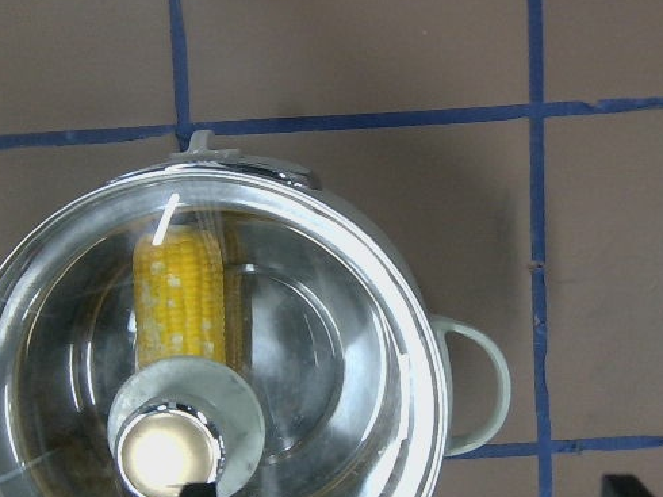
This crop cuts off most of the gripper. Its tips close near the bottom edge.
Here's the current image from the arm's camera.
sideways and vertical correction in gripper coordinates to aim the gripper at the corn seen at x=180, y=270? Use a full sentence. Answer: The sideways and vertical offset from the gripper's axis to the corn seen at x=180, y=270 is 0.110 m to the left and 0.034 m up.
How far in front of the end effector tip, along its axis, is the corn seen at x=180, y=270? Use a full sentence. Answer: Along the tool axis, the corn seen at x=180, y=270 sits beyond the tool tip by 0.190 m.
